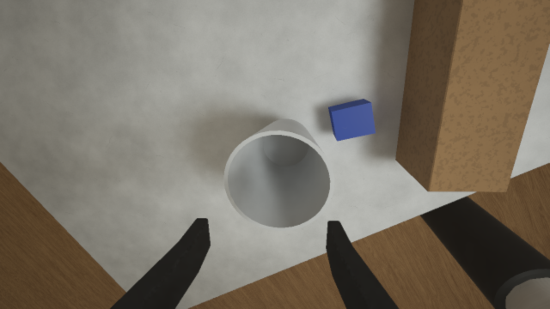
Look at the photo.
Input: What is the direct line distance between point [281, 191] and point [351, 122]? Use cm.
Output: 9.6
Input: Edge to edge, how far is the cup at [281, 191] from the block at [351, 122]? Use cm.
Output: 2.1
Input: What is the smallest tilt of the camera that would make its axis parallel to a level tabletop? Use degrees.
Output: 70
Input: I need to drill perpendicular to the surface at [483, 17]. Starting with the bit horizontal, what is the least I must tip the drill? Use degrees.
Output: 90
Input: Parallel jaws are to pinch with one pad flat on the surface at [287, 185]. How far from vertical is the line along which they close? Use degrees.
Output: 83
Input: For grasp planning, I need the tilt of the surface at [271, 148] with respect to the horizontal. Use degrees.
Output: 0
